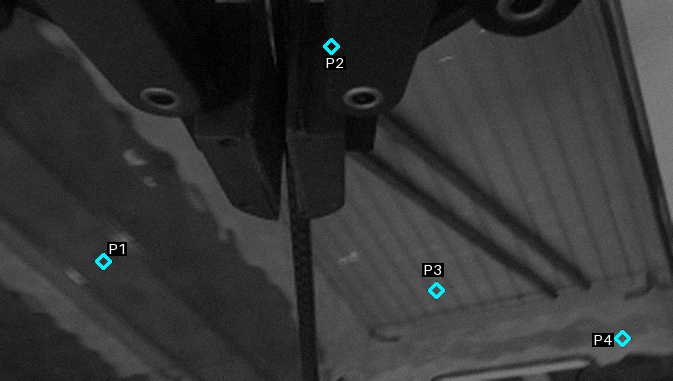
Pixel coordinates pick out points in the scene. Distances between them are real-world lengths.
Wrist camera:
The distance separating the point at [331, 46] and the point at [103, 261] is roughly 0.166 m.
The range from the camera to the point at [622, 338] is 0.221 m.
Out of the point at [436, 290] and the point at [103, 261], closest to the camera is the point at [103, 261].
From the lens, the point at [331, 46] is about 0.062 m away.
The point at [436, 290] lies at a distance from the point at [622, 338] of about 0.088 m.
